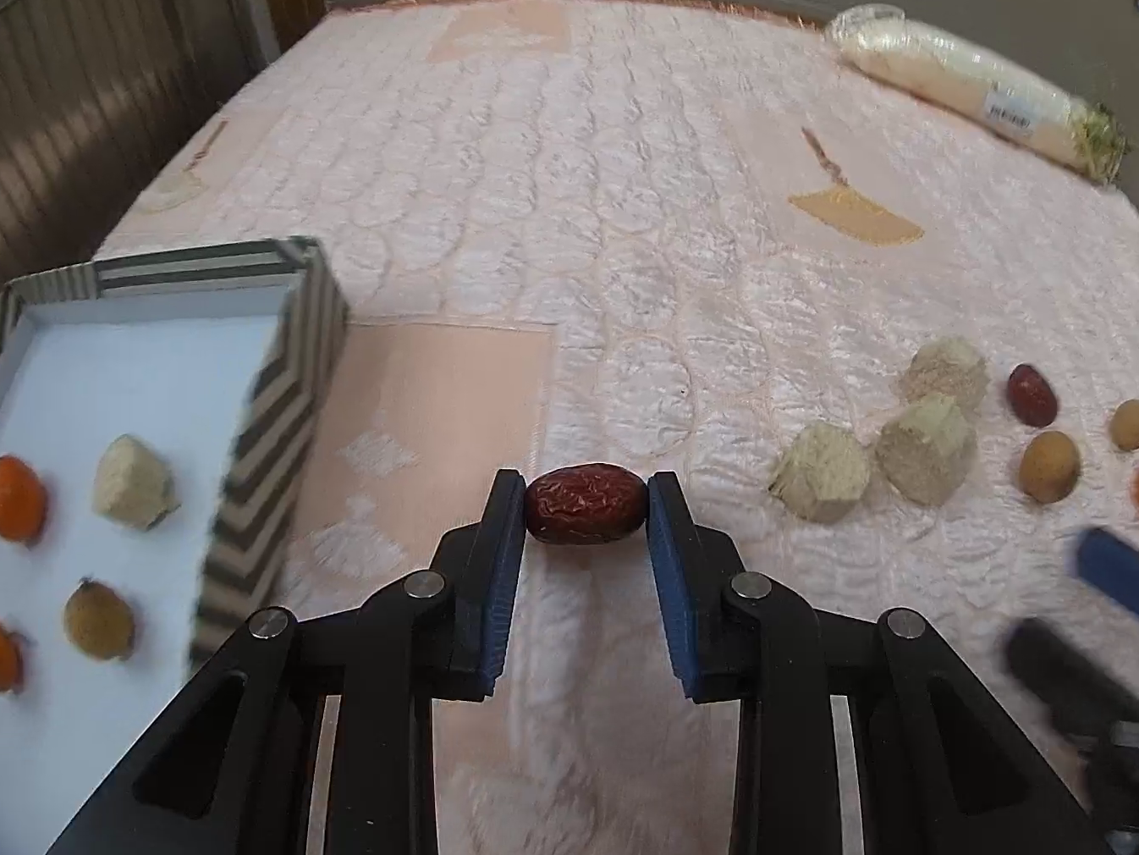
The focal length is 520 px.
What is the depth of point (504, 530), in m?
0.096
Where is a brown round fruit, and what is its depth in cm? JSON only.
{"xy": [578, 505], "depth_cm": 11.1}
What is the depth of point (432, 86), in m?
0.285
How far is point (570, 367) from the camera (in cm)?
16.2
